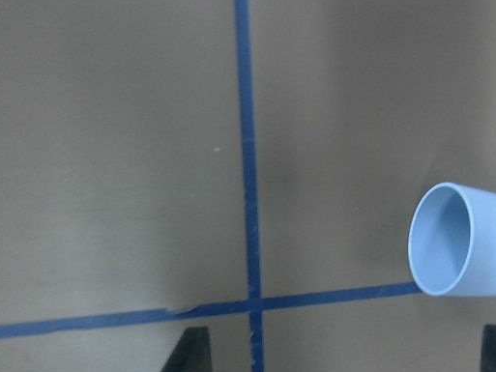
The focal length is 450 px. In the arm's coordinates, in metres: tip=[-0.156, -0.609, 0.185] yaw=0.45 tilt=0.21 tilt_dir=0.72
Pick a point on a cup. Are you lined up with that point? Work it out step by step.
Cup: pixel (480, 243)
Spot straight below the gripper: (283, 243)
Gap right in the picture ≈ 0.113 m
Gap up in the picture ≈ 0.010 m
Picture right, in the arm's axes = (cos(yaw), sin(yaw)) = (cos(0.45), sin(0.45)) = (0.900, 0.435)
Picture up, in the arm's axes = (-sin(yaw), cos(yaw)) = (-0.435, 0.900)
Move = gap right × picture right + gap up × picture up = 0.113 × (0.900, 0.435) + 0.010 × (-0.435, 0.900) = (0.097, 0.058) m
Target = tip + move = (-0.156, -0.609) + (0.097, 0.058) = (-0.059, -0.551) m
Length of the move = √(0.097² + 0.058²) = 0.113 m
Lined up (within 0.02 m)? 0.113 ≥ 0.02, so no
